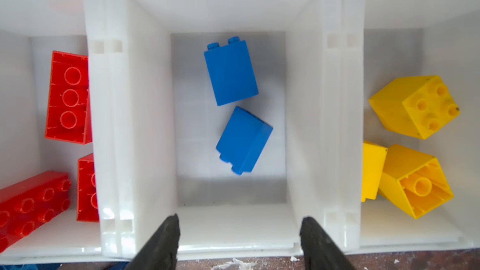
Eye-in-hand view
(1) Listing the small yellow lego at [374, 152] and the blue lego at [227, 59] by position from left to right, someone accidentally reversed the order. Which ended up last, the small yellow lego at [374, 152] or the blue lego at [227, 59]?
Solution: the blue lego
(2) Would the small yellow lego at [374, 152] appear on the right or left if this photo were shown mirrored?
Solution: left
(3) If the white three-part container at [337, 31] gets towed away from the middle of the image, which side goes last, right or left?
Solution: left
(4) If this photo were rotated 180 degrees, which would then sit nearer the bottom edge, the blue lego at [227, 59] or the small yellow lego at [374, 152]?
Solution: the blue lego
